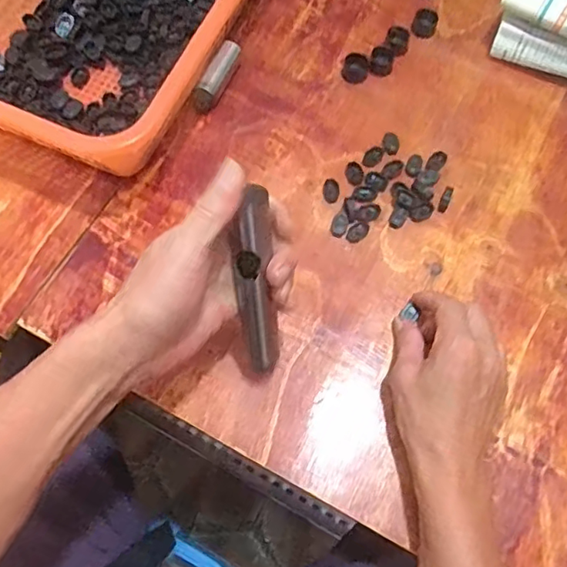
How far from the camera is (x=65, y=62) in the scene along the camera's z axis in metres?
0.54

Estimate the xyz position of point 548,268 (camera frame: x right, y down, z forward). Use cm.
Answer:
(23.2, -1.3, 48.4)

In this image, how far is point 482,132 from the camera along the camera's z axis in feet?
1.75

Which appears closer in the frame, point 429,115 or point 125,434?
point 429,115

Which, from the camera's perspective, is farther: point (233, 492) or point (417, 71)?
point (233, 492)

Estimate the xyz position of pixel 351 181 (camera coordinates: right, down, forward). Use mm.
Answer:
(63, -94, 512)

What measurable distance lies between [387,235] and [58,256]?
0.29 meters

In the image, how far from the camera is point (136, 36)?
554 millimetres

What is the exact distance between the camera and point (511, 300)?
47.4cm

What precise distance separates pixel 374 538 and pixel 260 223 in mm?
345

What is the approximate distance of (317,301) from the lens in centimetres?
47.0

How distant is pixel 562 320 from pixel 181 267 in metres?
0.34

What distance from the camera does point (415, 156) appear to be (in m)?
0.52

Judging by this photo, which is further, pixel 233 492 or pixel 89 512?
pixel 233 492

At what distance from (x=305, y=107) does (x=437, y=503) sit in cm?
37.2

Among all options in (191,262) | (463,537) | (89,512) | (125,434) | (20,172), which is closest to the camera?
(191,262)

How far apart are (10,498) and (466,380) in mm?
296

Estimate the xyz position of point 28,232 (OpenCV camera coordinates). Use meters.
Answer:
(-0.224, -0.045, 0.486)

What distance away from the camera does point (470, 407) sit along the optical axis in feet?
1.24

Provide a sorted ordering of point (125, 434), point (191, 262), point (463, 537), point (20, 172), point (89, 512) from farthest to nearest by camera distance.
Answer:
point (125, 434), point (89, 512), point (20, 172), point (463, 537), point (191, 262)

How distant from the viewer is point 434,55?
1.849ft

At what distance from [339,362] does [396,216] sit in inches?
5.69

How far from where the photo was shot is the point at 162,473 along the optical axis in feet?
3.34
